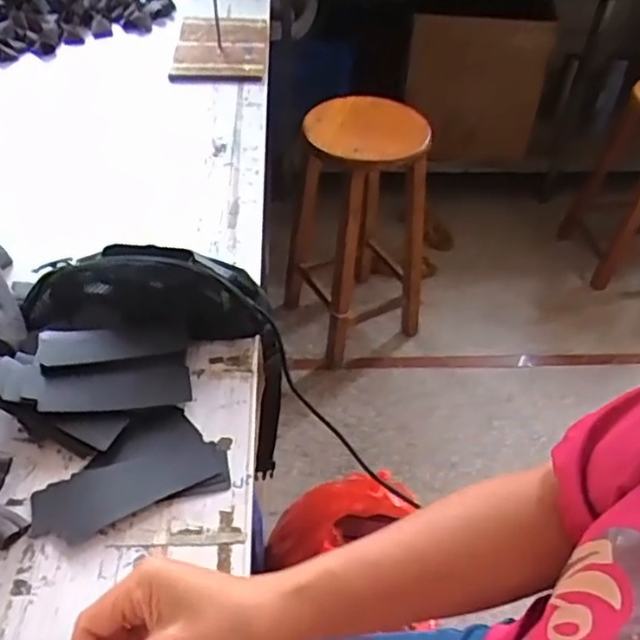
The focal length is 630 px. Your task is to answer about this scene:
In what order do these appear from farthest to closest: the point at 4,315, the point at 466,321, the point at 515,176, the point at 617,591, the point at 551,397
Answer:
the point at 515,176, the point at 466,321, the point at 551,397, the point at 4,315, the point at 617,591

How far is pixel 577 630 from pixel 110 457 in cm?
45.8

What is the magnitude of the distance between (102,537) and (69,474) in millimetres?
77

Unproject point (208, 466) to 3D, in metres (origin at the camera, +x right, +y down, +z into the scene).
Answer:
(-0.111, 0.145, 0.626)

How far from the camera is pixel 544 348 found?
1.848 meters

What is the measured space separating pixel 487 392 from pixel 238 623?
1432mm

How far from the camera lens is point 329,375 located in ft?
5.547

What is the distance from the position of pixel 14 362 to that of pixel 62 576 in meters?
0.233

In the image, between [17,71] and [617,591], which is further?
[17,71]

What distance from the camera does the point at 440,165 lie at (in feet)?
7.041

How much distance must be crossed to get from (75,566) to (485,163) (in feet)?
6.504

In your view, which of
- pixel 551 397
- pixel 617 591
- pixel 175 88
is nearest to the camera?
pixel 617 591

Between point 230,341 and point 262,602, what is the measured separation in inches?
15.79

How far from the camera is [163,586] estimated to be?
0.356m

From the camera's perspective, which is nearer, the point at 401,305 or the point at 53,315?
the point at 53,315

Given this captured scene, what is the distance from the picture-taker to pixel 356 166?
1300 millimetres

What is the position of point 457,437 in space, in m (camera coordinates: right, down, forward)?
(0.343, 0.293, 1.572)

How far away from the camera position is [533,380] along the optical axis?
1702 mm

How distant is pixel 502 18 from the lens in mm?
1734

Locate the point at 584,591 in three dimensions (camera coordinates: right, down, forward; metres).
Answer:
(0.135, 0.138, 0.321)

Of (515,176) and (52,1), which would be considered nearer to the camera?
(52,1)

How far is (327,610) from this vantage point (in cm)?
37.7

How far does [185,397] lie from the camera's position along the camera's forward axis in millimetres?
667
